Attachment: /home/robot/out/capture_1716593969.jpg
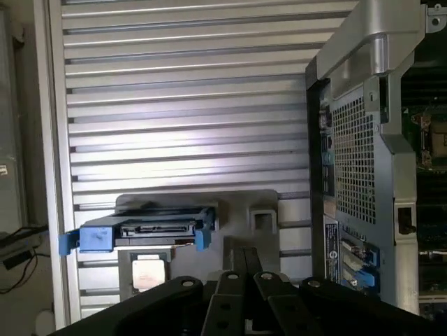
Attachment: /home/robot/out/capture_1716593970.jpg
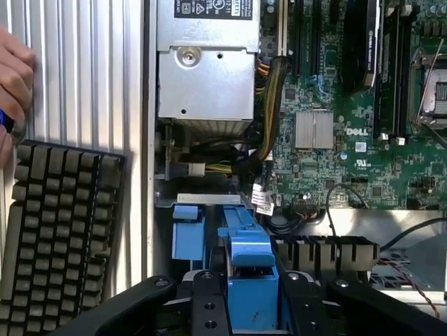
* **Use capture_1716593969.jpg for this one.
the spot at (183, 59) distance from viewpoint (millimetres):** 368
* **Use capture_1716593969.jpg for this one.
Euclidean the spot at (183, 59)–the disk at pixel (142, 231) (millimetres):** 247
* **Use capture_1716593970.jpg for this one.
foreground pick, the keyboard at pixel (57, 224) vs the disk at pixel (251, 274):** disk
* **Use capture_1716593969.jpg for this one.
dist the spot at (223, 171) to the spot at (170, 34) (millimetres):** 197
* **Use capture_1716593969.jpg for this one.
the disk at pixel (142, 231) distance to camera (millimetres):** 219
